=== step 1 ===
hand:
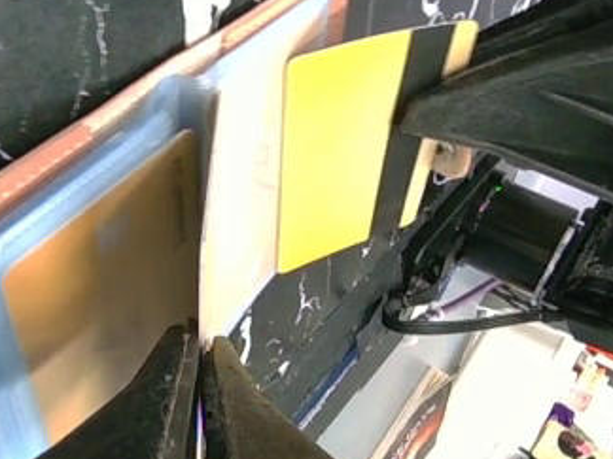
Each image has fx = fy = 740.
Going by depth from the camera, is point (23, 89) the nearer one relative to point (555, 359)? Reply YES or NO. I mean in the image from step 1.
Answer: YES
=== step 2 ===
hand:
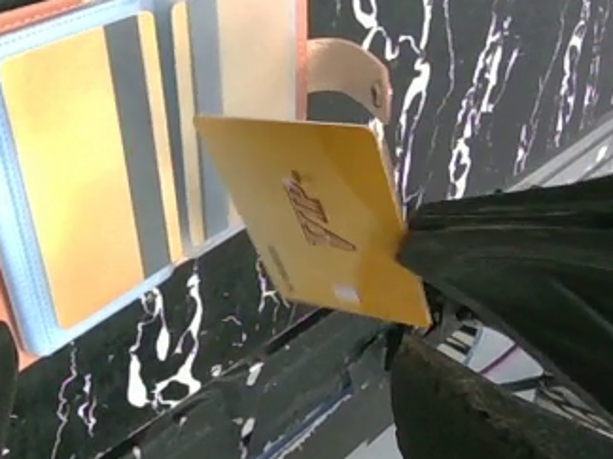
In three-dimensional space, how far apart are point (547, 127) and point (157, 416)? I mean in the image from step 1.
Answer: 16.2cm
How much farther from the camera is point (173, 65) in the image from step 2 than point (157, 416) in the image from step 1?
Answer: 13.4cm
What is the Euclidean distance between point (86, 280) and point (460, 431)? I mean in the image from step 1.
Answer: 82.1cm
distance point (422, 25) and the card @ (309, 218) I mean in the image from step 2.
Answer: 19.0cm
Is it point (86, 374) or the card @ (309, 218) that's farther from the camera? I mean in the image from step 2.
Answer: Point (86, 374)
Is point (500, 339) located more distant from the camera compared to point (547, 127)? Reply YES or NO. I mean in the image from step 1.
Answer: YES
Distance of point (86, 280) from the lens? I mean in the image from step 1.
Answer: 14.3cm
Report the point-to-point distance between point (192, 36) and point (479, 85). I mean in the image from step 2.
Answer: 24.9cm
